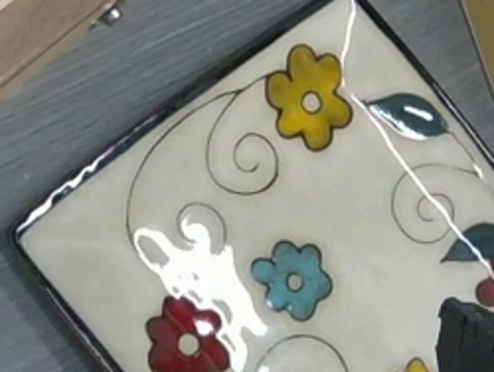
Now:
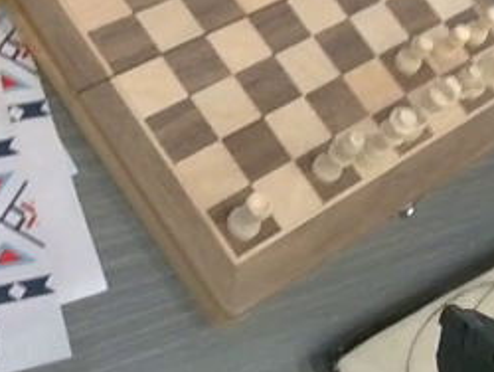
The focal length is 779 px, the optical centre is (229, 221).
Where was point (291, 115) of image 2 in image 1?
out of view
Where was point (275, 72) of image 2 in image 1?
out of view
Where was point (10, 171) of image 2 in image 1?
out of view
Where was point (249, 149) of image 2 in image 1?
out of view
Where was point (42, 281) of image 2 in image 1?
out of view
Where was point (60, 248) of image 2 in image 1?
out of view
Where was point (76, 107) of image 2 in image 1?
out of view
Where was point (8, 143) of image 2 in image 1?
out of view
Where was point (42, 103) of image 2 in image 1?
out of view
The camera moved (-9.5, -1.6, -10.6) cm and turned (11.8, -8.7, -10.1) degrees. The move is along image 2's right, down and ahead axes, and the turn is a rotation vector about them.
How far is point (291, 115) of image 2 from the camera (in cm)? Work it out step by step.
Match in image 1: out of view, so can't triangulate
Depth by eye ≈ 44.1 cm
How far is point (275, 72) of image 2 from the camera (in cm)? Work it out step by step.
Match in image 1: out of view, so can't triangulate
Depth by eye ≈ 44.8 cm
